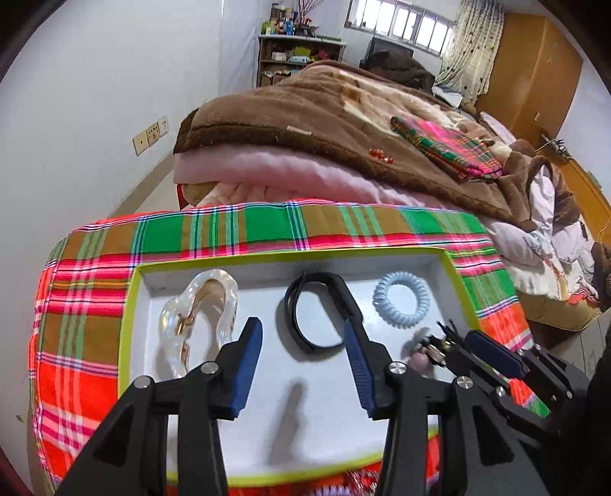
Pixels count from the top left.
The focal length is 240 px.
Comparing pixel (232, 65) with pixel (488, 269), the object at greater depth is pixel (232, 65).
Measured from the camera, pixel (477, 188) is 0.430 metres away.
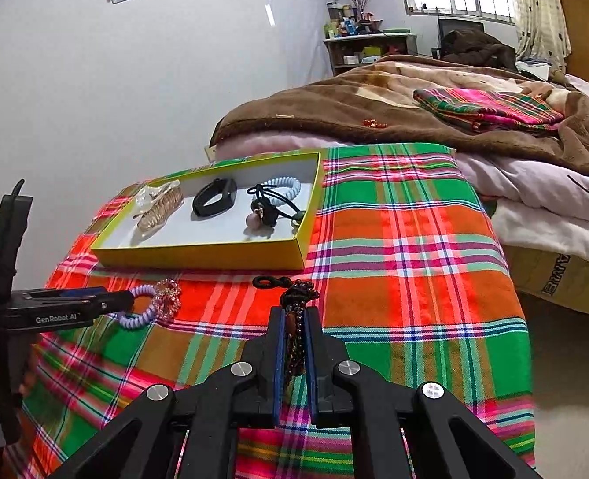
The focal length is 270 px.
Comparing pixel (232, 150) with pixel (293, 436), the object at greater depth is pixel (232, 150).
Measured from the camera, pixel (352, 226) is 0.237 metres away.
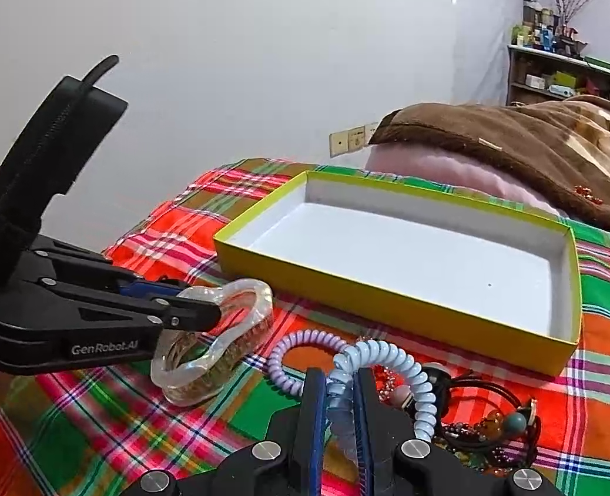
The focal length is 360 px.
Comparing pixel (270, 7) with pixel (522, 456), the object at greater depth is pixel (270, 7).
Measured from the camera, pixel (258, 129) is 1.103 metres away.
